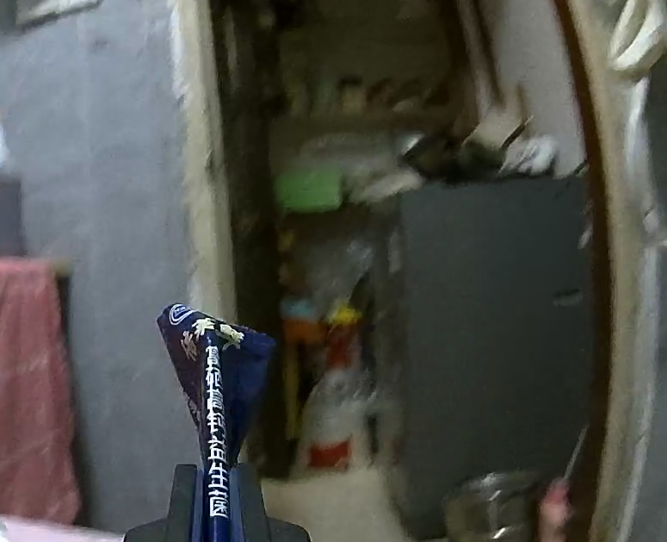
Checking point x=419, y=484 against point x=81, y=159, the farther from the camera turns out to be point x=419, y=484.
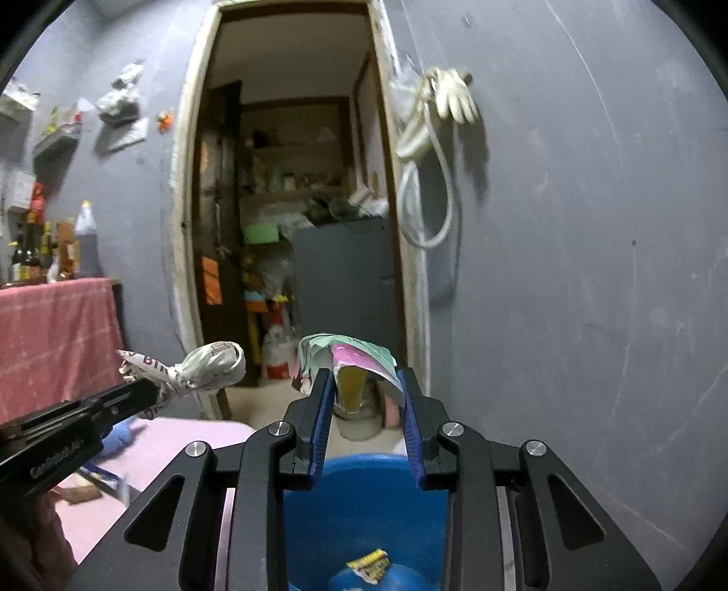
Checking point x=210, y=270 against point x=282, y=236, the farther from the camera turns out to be point x=282, y=236.
